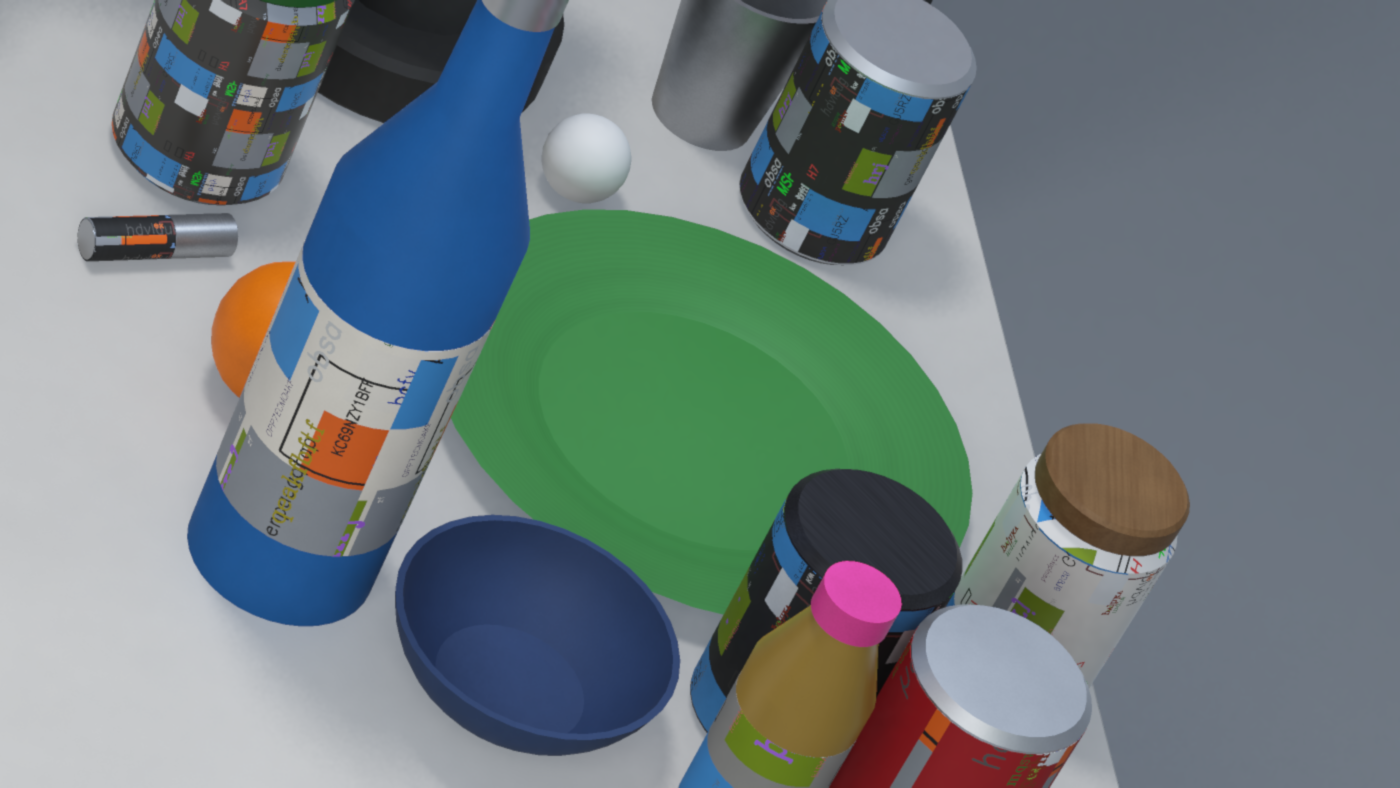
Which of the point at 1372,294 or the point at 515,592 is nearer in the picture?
the point at 515,592

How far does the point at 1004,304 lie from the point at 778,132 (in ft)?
5.078

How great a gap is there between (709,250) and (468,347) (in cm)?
33.8

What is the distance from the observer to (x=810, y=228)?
6.254 feet

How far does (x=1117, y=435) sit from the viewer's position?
1.727 m

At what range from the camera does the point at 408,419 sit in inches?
61.68

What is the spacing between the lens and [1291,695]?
320.8cm

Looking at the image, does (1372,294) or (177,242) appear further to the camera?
(1372,294)

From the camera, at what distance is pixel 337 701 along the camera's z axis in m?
1.613

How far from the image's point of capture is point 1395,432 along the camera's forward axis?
3.505 meters

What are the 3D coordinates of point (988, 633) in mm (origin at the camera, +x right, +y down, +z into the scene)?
(109, 91, 1607)

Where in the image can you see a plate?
(691, 396)

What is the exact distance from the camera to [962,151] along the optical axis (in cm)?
356.8

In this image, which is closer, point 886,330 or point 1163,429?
point 886,330

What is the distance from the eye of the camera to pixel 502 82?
148.8 cm

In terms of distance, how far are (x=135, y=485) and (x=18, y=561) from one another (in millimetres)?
70

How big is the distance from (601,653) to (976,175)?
75.75 inches

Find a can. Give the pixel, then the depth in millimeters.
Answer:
(856, 128), 1870 millimeters

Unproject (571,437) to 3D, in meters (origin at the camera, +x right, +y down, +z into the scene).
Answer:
(-0.054, 0.018, 1.767)
